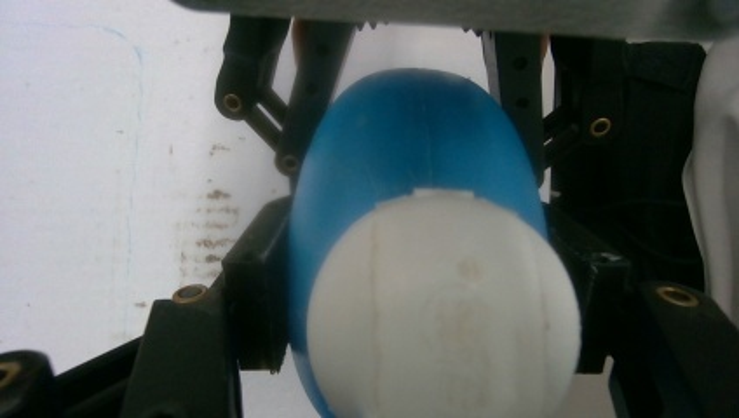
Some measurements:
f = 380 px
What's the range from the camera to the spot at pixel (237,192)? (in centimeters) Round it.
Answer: Approximately 27 centimeters
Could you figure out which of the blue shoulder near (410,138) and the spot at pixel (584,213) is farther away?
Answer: The spot at pixel (584,213)
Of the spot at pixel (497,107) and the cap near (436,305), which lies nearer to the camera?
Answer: The cap near (436,305)
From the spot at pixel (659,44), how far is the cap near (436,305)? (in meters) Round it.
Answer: Approximately 0.47 meters
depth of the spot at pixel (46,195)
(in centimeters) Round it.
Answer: Approximately 27 centimeters
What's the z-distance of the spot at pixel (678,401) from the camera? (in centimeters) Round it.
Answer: Approximately 5 centimeters
